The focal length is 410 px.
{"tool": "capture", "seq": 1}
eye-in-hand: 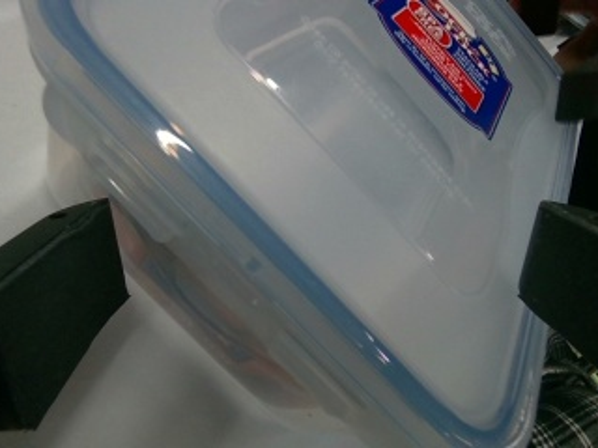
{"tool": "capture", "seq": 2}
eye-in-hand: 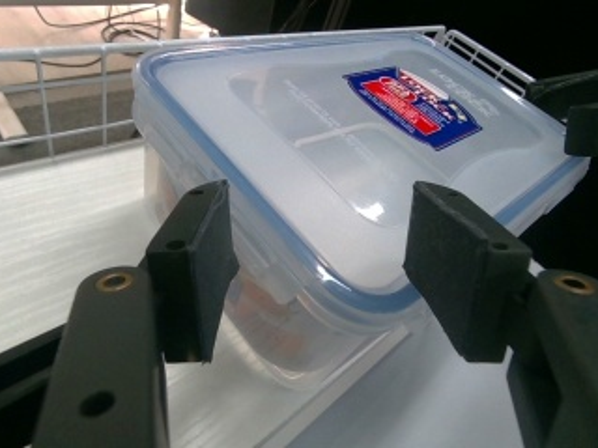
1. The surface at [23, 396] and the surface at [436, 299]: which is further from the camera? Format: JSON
{"answer": "surface at [436, 299]"}
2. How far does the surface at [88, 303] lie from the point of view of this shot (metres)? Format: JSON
{"answer_m": 0.067}
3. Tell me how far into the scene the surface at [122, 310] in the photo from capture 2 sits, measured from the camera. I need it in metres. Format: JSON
{"answer_m": 0.065}
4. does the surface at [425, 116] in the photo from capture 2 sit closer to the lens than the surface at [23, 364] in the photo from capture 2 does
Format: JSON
{"answer": false}
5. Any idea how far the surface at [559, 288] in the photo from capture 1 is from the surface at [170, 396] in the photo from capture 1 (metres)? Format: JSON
{"answer_m": 0.098}
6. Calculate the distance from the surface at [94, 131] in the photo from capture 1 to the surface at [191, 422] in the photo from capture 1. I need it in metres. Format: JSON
{"answer_m": 0.083}
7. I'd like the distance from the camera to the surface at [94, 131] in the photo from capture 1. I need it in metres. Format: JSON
{"answer_m": 0.066}
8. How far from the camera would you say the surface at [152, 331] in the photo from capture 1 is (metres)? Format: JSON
{"answer_m": 0.114}
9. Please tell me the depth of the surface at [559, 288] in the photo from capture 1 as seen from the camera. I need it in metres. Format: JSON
{"answer_m": 0.083}
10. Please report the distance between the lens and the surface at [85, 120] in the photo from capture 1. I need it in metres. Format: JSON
{"answer_m": 0.066}
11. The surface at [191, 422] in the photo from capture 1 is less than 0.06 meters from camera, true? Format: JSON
{"answer": false}
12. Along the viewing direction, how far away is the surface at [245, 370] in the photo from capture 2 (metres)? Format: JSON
{"answer_m": 0.146}
